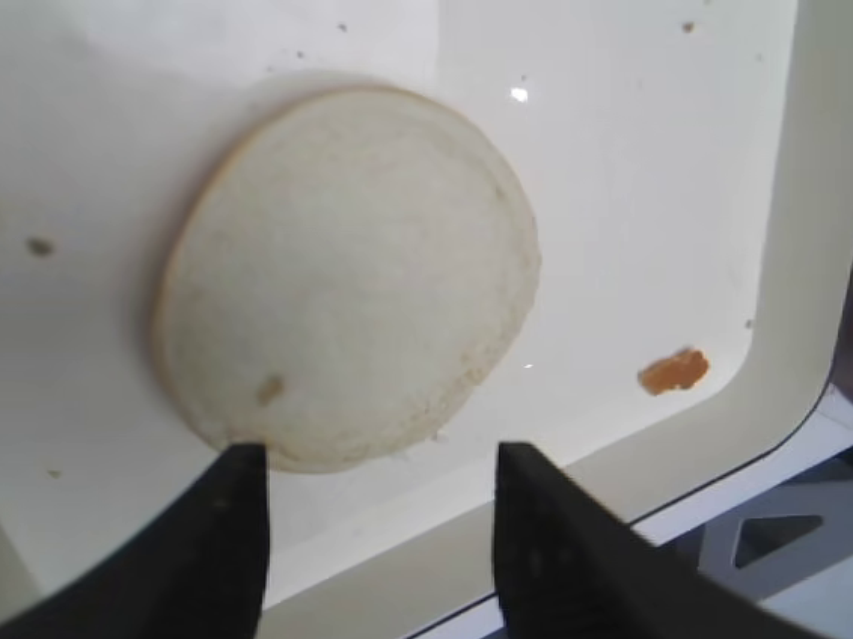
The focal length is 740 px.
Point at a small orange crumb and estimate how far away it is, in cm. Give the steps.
Pixel: (674, 373)
Endpoints: (643, 388), (708, 359)
Apparent size = sqrt((708 - 643)^2 + (388 - 359)^2) = 71 px
True size: about 2.4 cm
Distance from the camera = focal length * true size / apparent size = 740 * 2.4 / 71 = 25.0 cm
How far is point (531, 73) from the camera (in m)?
0.173
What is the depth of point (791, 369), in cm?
24.9
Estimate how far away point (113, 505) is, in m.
0.181
